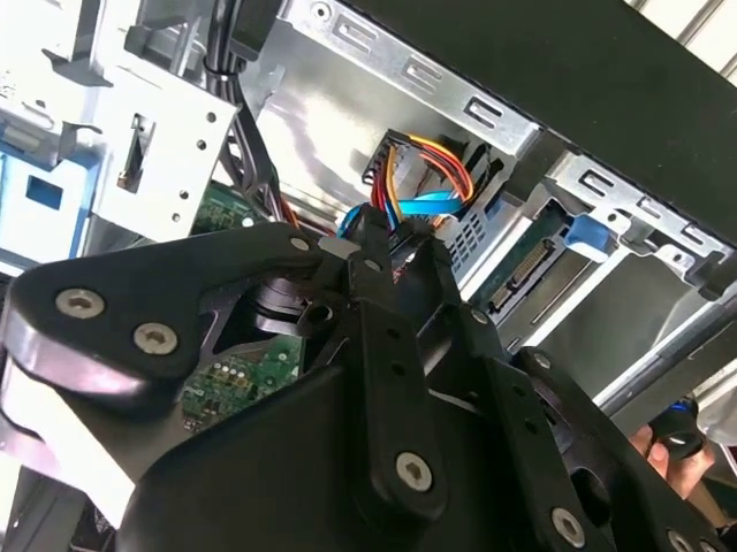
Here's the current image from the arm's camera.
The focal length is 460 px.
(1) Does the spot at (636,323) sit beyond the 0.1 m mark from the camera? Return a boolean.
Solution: True
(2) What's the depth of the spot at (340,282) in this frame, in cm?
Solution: 11.3
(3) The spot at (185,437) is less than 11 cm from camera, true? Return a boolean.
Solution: True
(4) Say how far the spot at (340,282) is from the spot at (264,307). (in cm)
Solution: 2.0
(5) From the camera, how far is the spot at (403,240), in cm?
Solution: 15.3
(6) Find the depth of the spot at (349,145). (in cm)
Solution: 31.6
